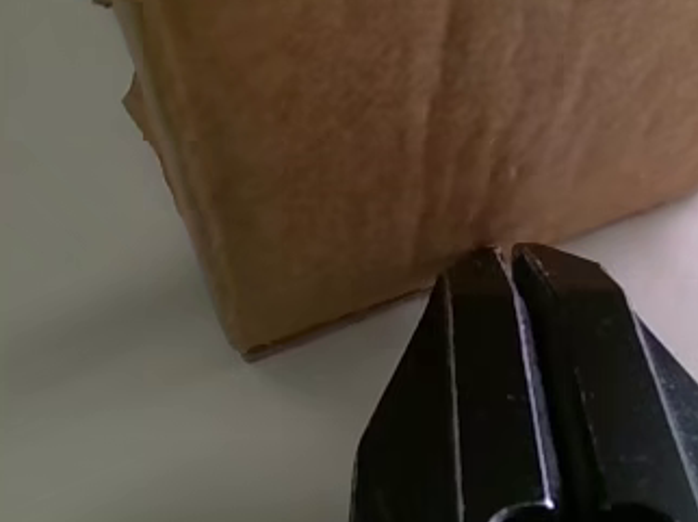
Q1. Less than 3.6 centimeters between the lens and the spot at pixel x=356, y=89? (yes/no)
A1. no

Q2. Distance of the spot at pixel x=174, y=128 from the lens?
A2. 6.6 centimeters

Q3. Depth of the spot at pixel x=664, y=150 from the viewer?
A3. 9.7 centimeters

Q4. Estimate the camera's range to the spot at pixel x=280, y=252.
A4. 8.4 centimeters

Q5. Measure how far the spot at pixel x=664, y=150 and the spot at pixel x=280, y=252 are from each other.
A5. 4.7 centimeters

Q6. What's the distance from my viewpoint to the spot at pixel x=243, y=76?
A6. 6.2 centimeters

